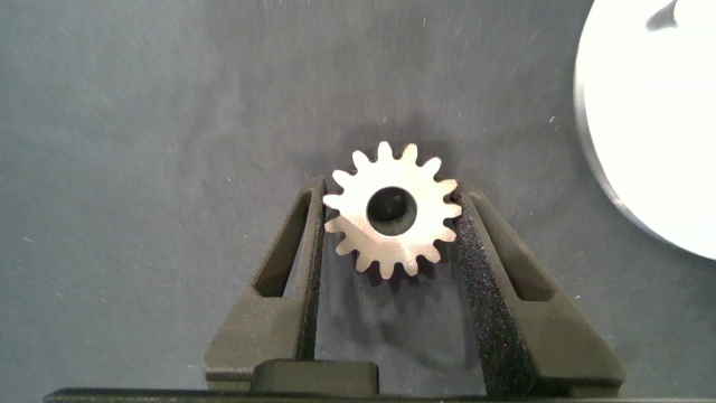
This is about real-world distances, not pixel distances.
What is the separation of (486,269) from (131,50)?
0.14m

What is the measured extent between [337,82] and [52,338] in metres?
0.16

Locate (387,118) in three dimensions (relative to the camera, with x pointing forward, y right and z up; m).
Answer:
(0.135, 0.011, 0.031)

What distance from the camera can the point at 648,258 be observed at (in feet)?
0.46

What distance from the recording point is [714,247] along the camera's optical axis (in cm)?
13.2

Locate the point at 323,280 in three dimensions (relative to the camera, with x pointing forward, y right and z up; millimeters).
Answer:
(143, -13, -31)

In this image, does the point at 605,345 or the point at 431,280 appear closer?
the point at 605,345

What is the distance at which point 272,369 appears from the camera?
0.197ft

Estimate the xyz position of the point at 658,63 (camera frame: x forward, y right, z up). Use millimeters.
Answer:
(124, 104, 48)

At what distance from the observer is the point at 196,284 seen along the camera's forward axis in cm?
14.4

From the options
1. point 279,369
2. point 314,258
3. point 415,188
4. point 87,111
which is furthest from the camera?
point 87,111

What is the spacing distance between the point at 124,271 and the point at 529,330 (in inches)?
5.78

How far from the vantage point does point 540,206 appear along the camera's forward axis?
0.14 m

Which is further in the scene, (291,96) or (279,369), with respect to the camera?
(291,96)

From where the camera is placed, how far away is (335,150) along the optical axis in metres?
0.14

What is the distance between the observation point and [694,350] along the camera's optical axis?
0.478ft

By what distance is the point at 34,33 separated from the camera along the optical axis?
0.13 m

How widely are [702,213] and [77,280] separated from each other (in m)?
0.24

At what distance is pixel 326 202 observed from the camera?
116 mm

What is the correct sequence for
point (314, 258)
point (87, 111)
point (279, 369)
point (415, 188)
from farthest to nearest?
point (87, 111) → point (415, 188) → point (314, 258) → point (279, 369)

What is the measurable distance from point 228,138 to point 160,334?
0.279 ft

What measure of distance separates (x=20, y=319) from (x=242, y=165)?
0.11 meters
